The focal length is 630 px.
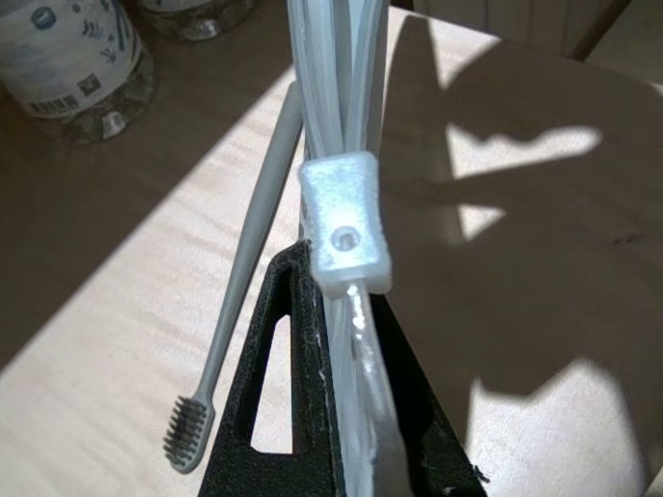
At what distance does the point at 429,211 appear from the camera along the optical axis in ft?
0.821

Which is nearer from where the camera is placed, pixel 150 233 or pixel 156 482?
pixel 156 482

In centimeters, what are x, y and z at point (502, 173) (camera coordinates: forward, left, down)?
(25.3, -6.5, -2.9)

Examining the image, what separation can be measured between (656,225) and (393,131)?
10.6 centimetres

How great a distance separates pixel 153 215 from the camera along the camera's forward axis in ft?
0.914

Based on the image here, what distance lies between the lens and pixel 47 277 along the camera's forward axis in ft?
0.891

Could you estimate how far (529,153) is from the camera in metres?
0.256

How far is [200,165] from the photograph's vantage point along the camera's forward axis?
28.9cm

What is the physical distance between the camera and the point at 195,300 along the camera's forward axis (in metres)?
0.249

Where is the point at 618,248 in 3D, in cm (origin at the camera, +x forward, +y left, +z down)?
(22.9, -9.8, 0.0)

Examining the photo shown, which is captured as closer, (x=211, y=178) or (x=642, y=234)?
(x=642, y=234)

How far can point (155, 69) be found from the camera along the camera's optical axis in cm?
33.5

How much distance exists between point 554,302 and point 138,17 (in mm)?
273

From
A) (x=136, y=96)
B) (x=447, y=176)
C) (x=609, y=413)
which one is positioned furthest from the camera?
(x=136, y=96)

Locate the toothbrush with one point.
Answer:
[236,282]

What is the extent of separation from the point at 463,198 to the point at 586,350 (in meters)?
0.073

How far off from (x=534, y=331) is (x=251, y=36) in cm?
21.2

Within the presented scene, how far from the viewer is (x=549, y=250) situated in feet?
0.763
